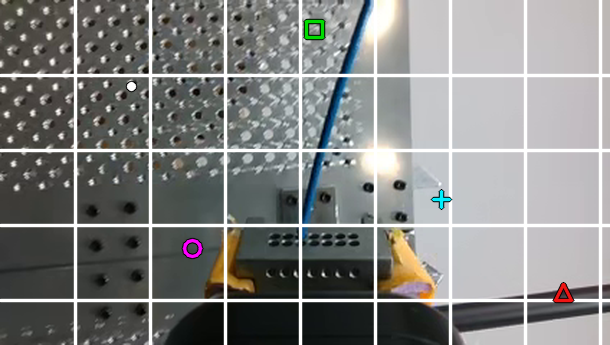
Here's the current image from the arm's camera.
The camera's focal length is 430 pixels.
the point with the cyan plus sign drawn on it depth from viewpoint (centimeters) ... 44
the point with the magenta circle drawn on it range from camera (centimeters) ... 39
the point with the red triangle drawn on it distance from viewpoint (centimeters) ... 48
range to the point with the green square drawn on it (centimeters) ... 38
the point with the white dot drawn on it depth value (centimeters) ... 37
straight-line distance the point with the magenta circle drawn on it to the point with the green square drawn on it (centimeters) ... 22
